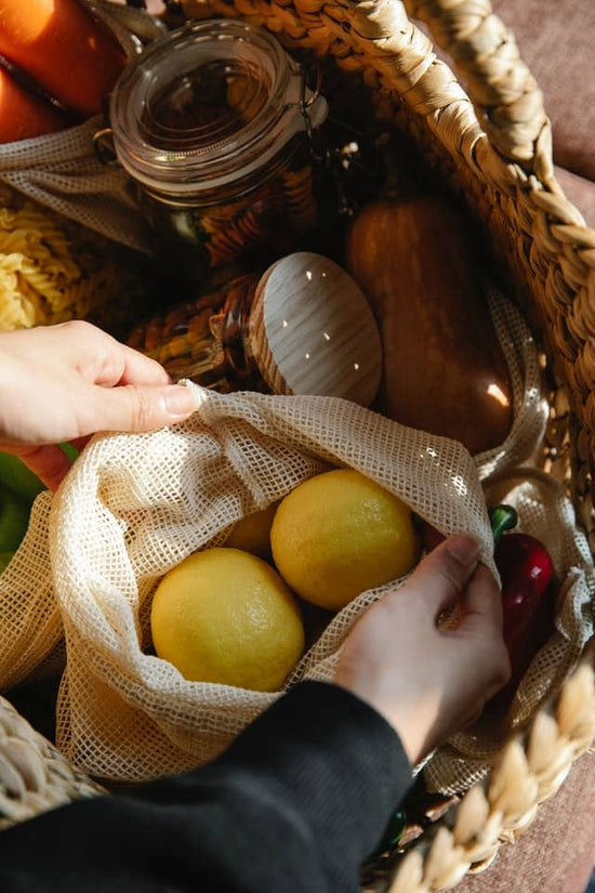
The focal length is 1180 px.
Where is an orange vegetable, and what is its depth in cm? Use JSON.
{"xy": [431, 319], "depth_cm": 63.0}
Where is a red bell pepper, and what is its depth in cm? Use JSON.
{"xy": [517, 594], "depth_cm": 56.4}
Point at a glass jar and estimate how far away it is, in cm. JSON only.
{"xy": [219, 143], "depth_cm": 62.1}
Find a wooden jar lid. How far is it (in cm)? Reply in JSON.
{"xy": [315, 330], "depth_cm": 62.5}
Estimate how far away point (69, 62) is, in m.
0.645
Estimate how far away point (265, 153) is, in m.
0.621
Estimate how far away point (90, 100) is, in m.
0.666
